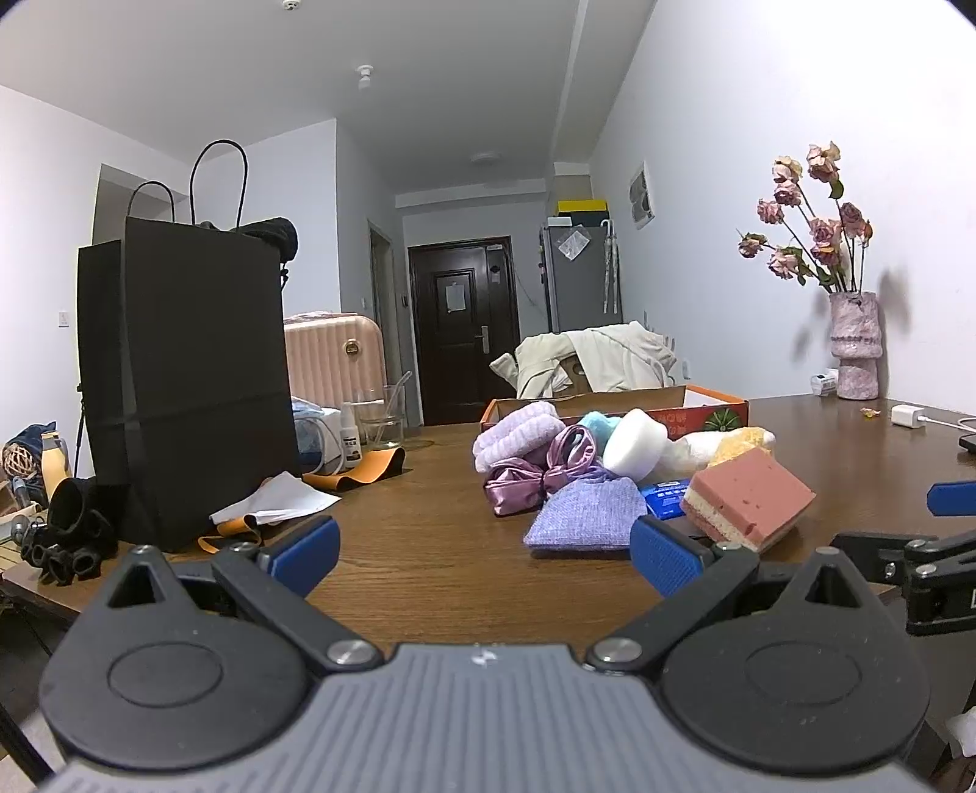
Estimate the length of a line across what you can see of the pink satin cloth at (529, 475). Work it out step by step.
Actual span ≈ 10.9 cm
Opposite edges: (485, 493), (596, 449)
Span in pixels = √((596 - 485)² + (493 - 449)²) = 119 px
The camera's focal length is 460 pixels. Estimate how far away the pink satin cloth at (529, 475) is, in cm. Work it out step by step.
Depth = focal length × actual span / span in pixels = 460 × 10.9 / 119 = 42.1 cm
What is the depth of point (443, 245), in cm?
492.3
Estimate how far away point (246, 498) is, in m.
0.462
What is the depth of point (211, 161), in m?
2.762
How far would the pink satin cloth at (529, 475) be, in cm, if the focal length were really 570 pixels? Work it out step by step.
Depth = focal length × actual span / span in pixels = 570 × 10.9 / 119 = 52.2 cm
